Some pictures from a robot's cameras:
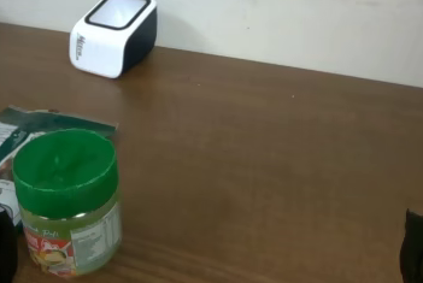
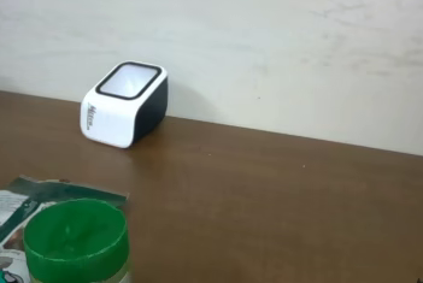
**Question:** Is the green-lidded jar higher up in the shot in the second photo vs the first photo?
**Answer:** no

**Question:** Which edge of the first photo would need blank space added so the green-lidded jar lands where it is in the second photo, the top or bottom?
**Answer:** top

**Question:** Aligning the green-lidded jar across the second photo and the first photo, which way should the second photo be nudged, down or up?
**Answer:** up

